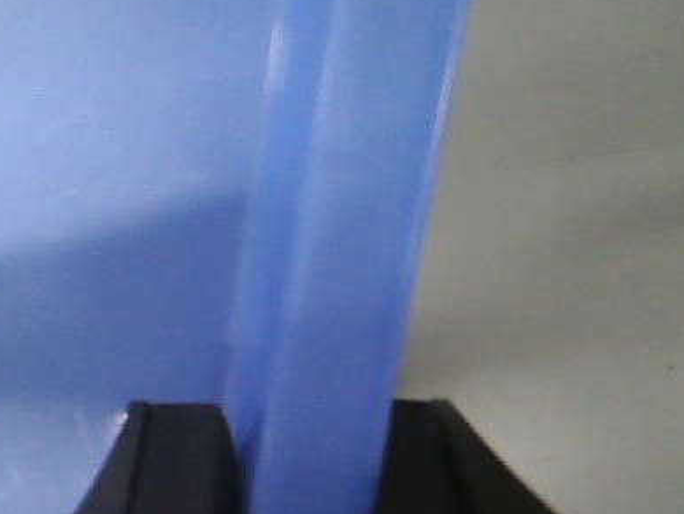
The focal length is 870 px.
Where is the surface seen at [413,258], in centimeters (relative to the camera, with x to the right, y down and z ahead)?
(0.8, 0.0, 9.5)

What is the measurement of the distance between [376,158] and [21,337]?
0.274 feet

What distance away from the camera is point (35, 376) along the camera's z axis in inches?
5.88

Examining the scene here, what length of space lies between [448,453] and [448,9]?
0.05 m

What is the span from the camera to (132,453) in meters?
0.10

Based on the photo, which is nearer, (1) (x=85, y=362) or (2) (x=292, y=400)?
(2) (x=292, y=400)

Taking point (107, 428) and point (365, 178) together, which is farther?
point (107, 428)

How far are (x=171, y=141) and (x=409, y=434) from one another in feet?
0.23

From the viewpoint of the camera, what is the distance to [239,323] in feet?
0.49

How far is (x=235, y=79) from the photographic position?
142 millimetres

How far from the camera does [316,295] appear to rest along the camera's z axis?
0.313 ft

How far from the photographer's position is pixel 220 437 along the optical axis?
99 mm

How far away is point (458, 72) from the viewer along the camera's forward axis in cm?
49.1

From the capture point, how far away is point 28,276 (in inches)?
5.69

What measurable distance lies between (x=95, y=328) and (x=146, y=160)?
3.1 cm

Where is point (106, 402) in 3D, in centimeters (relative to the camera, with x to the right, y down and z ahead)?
(-4.2, 2.6, 15.2)

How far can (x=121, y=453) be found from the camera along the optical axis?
0.10 m

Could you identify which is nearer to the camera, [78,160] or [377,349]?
[377,349]

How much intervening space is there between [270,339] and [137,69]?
0.06m

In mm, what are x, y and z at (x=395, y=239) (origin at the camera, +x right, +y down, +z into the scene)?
(6, -2, 94)
